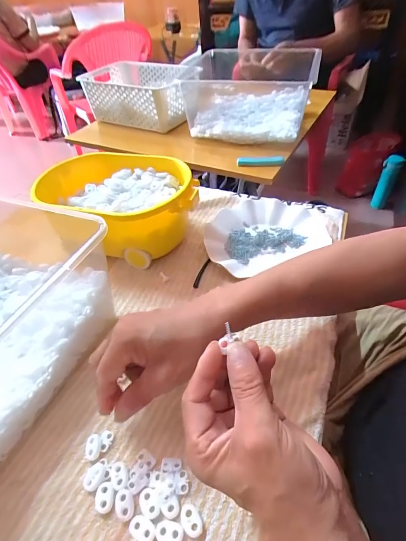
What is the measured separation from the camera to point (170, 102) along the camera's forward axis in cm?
78.1

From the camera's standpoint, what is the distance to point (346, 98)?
1605mm

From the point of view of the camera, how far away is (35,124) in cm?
209.7

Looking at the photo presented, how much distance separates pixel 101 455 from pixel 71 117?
6.012ft

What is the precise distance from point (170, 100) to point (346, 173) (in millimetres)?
1077

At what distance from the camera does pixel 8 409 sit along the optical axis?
280 millimetres

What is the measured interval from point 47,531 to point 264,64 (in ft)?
4.06

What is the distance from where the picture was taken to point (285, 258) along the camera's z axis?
469 mm

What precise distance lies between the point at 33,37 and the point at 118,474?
243.1 centimetres

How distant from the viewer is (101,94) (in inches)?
32.50

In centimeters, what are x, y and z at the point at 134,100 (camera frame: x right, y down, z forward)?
(-17.6, -43.5, 80.4)

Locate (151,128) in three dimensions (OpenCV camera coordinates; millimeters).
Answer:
(-141, -387, 853)

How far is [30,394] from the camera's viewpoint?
0.963 feet

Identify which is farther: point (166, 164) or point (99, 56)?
point (99, 56)

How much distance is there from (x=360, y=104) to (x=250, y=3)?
976 millimetres

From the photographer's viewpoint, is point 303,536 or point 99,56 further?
point 99,56

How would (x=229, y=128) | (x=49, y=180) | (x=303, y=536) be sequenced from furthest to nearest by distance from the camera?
(x=229, y=128), (x=49, y=180), (x=303, y=536)

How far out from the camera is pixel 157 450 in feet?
0.99

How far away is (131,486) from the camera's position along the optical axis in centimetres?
27.8

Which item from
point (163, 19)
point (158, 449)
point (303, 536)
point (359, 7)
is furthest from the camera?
point (163, 19)

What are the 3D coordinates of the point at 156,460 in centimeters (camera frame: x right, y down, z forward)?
(-4.4, 17.8, 29.5)

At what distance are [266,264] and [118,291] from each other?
216 mm
